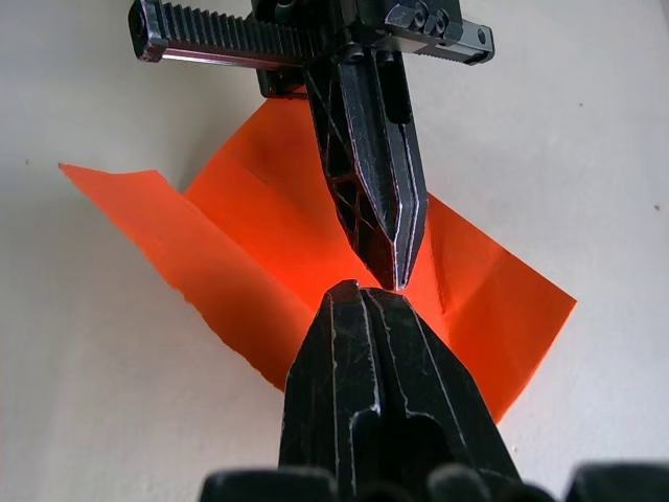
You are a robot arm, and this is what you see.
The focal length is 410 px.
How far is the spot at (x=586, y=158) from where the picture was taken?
23.1 centimeters
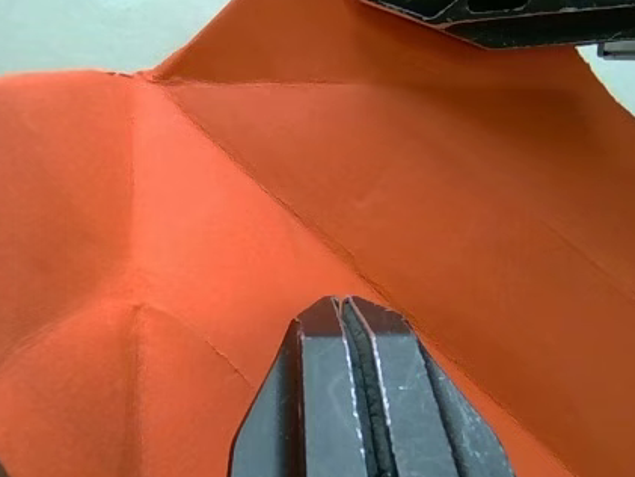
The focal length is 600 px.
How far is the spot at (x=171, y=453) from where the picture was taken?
8.3 centimeters
